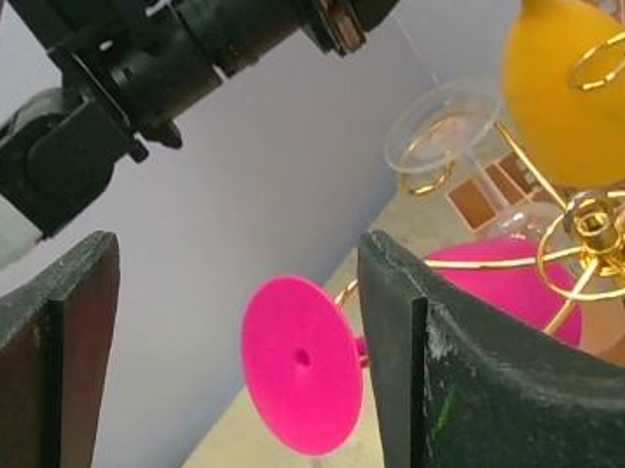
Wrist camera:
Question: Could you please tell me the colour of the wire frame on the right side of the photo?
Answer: Shiny gold

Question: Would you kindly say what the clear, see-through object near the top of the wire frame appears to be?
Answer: It appears to be a clear glass with a stem, hanging in the wire frame.

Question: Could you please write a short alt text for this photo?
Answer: A robot gripper reaches towards a metal wire holder with colourful stemmed glasses hanging in it.

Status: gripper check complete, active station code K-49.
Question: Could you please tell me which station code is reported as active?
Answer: The active station code is K-49.

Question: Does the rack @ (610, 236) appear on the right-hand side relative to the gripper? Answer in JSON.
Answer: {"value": true}

